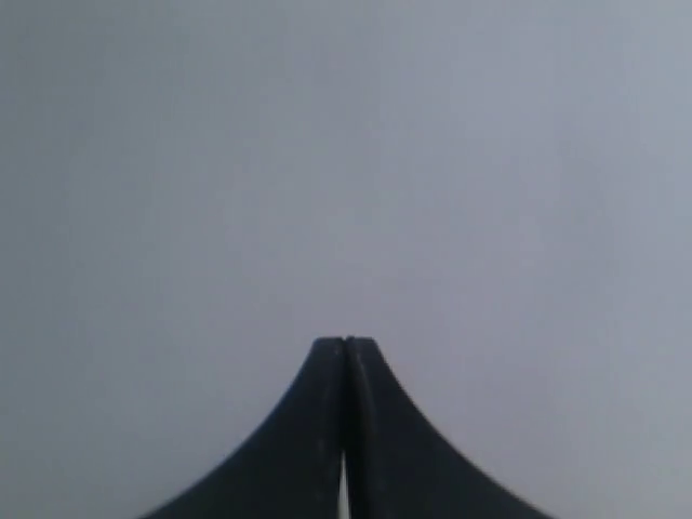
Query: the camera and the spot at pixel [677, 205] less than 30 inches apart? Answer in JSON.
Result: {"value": true}
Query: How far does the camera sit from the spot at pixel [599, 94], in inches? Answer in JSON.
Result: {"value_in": 13.9}
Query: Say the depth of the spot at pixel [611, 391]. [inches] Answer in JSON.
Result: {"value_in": 13.4}
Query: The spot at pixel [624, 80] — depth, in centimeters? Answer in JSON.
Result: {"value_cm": 35.3}
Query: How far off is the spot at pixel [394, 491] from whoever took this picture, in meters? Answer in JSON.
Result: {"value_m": 0.063}
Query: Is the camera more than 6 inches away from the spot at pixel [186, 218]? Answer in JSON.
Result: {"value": true}
